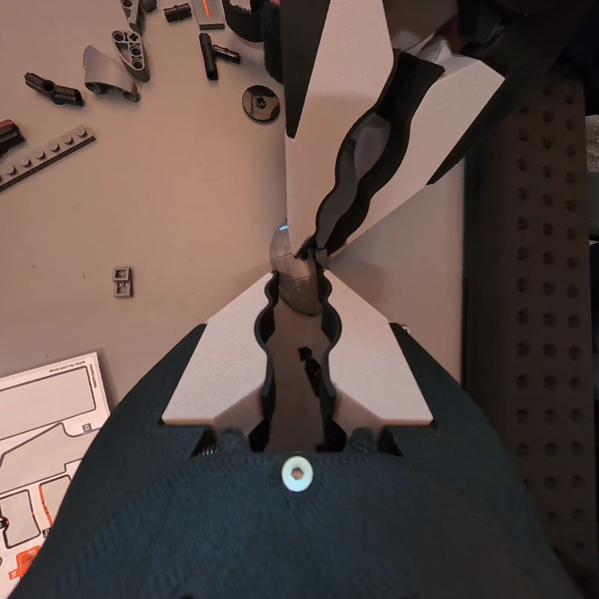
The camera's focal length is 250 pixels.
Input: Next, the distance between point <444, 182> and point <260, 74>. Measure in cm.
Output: 15.1cm or so.
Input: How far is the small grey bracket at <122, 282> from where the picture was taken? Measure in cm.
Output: It's 14.1cm away.
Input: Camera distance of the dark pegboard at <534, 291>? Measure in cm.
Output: 17.4cm.
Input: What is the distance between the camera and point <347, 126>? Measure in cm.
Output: Maybe 9.3cm.
